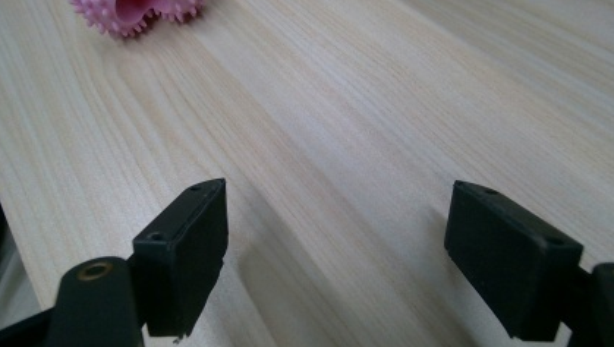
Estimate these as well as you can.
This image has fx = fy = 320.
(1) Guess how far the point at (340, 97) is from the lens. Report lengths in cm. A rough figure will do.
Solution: It's roughly 13cm from the lens.
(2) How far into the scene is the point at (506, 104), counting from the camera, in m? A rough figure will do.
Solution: Approximately 0.12m.
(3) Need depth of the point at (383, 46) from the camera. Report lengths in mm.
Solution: Somewhere near 140mm.
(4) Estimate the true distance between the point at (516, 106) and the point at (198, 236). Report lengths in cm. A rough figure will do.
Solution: Somewhere around 12cm.
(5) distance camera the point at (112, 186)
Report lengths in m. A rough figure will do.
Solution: Close to 0.13m.
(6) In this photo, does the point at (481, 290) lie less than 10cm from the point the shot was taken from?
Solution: Yes.
